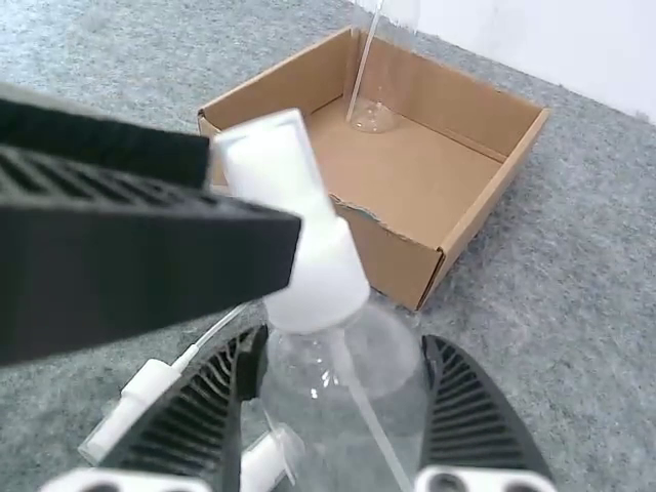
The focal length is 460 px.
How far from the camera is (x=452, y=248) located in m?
0.230

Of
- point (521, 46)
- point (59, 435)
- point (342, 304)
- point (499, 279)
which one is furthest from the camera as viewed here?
point (521, 46)

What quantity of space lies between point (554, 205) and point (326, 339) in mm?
267

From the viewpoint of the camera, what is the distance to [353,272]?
0.115 metres

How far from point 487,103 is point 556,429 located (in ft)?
0.705

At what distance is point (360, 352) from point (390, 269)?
0.132 metres

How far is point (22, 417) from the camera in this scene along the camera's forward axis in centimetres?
19.9

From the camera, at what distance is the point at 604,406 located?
23.2 cm

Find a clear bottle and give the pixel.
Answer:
[343,394]

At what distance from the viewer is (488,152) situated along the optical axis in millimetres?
348

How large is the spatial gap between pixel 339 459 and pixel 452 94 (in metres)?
0.284

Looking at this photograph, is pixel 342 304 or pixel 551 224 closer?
pixel 342 304

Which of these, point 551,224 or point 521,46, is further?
point 521,46

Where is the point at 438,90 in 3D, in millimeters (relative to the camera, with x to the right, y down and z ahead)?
(74, -115, 341)

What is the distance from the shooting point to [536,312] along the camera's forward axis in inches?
10.38

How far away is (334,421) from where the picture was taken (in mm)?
120

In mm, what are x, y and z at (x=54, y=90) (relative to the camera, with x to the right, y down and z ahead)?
(-214, -118, 351)

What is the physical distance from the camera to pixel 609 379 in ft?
0.794
